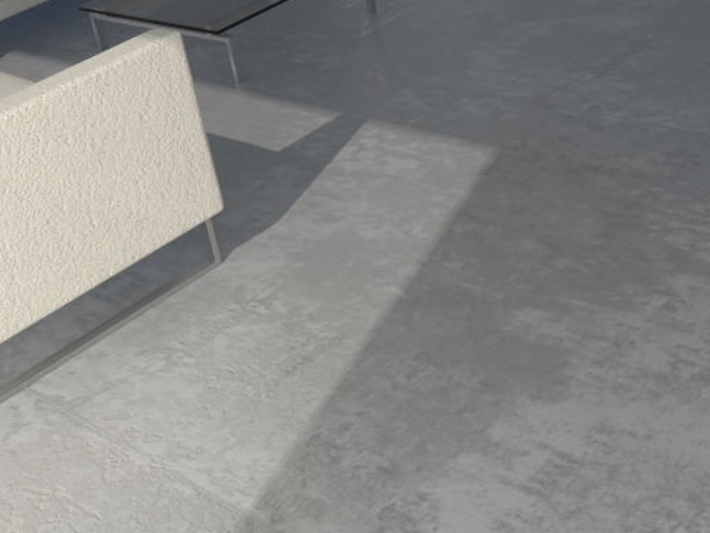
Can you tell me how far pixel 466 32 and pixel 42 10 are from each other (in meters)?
2.00

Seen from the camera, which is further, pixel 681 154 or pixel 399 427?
pixel 681 154

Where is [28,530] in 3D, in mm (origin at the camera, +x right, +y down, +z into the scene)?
(-578, 467, 2208)

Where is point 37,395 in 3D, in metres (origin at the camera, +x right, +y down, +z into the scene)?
(-0.66, 0.27, 2.58)

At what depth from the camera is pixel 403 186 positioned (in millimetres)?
3104

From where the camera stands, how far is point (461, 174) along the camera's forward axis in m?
3.11

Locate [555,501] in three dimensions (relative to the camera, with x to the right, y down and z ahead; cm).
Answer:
(32, 38, 205)

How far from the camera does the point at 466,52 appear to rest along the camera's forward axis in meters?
3.81

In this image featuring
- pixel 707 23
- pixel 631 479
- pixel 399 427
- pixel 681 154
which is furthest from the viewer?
pixel 707 23

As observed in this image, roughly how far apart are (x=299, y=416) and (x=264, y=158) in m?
1.19

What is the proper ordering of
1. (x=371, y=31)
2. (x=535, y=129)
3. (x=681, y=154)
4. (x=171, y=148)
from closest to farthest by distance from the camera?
1. (x=171, y=148)
2. (x=681, y=154)
3. (x=535, y=129)
4. (x=371, y=31)

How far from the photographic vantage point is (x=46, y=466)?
2360 mm

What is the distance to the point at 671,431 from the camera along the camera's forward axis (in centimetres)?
215

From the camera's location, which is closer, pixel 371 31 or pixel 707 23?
pixel 707 23

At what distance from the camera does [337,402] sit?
2379 millimetres

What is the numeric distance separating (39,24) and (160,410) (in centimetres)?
287

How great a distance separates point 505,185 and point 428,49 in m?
1.01

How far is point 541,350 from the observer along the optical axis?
241cm

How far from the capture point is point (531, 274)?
265 cm

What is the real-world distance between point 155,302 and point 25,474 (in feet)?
1.90

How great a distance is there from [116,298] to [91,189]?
40cm

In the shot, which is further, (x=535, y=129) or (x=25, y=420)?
(x=535, y=129)

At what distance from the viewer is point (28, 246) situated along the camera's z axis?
247 cm
